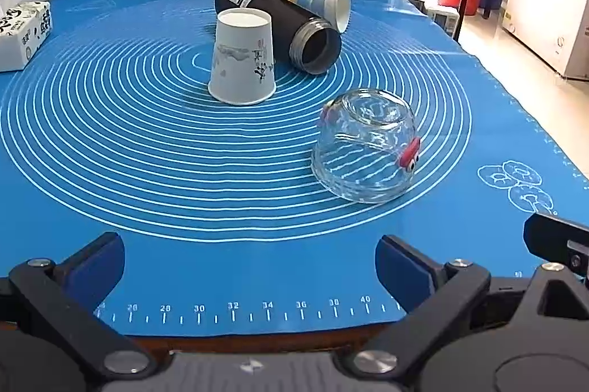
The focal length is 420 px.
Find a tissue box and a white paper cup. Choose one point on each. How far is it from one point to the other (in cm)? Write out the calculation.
Tissue box: at (3, 45), depth ≈ 43.9 cm
White paper cup: at (243, 78), depth ≈ 39.5 cm
Offset in the image plane ≈ 29.7 cm
Depth offset = 43.9 - 39.5 = 4.4 cm
Distance = √(offset in the image plane² + depth offset²) = √(29.7² + 4.4²) = 30.0 cm
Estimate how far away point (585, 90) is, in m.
1.54
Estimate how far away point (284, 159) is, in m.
0.34
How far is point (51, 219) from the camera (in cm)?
27.4
